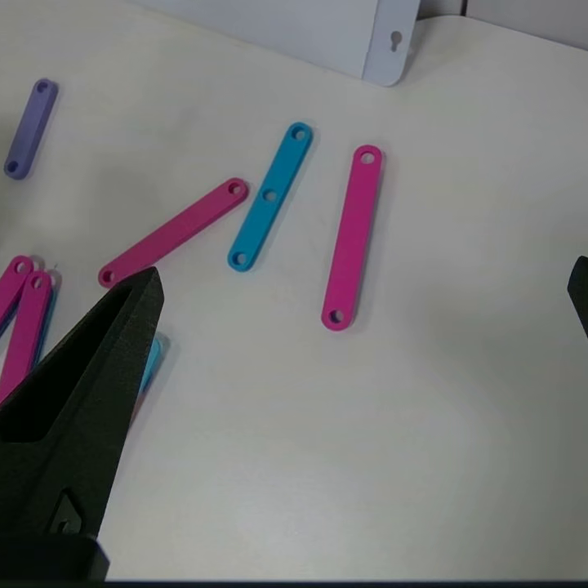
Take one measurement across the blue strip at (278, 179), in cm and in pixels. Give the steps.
Physical size ≈ 12.0 cm
Endpoints: (236, 270), (305, 123)
Size in pixels = √((305 − 236)² + (270 − 123)²) = 162 px
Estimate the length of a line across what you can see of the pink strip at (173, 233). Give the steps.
Physical size ≈ 13.1 cm
Endpoints: (101, 284), (245, 183)
Size in pixels = √((245 − 101)² + (284 − 183)²) = 176 px
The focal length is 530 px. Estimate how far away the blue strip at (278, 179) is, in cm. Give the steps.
Distance from the camera = focal length × physical size ÷ size in pixels = 530 × 12.0 ÷ 162 = 39.3 cm
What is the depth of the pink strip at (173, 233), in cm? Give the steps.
Distance from the camera = focal length × physical size ÷ size in pixels = 530 × 13.1 ÷ 176 = 39.4 cm
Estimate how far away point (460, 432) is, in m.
0.335
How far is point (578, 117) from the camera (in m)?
0.367
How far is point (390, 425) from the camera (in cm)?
34.2
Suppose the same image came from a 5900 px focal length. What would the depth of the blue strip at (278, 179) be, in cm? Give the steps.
Distance from the camera = focal length × physical size ÷ size in pixels = 5900 × 12.0 ÷ 162 = 437.0 cm
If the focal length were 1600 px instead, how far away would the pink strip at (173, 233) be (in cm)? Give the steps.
Distance from the camera = focal length × physical size ÷ size in pixels = 1600 × 13.1 ÷ 176 = 119.1 cm
